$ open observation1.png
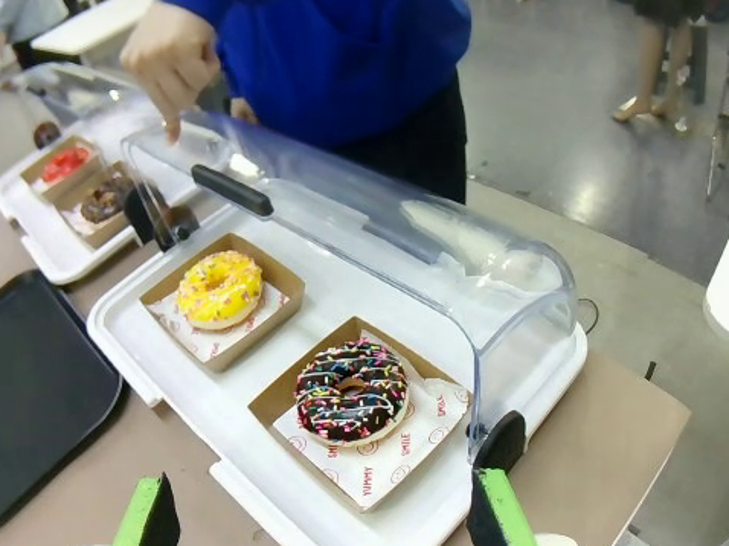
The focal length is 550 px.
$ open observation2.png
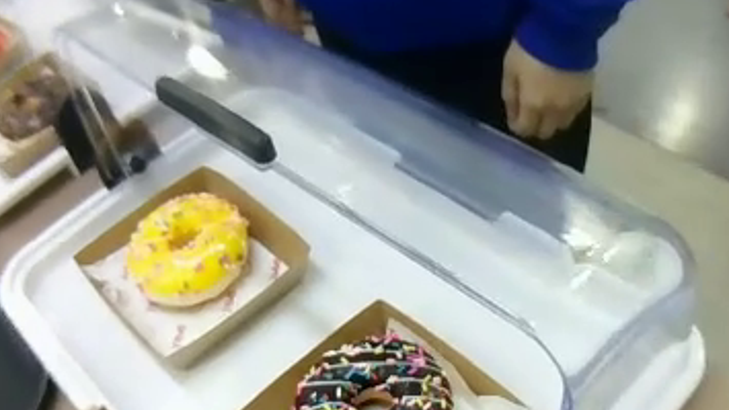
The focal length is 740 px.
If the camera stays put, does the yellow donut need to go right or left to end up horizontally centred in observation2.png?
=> right
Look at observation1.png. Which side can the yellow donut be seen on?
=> left
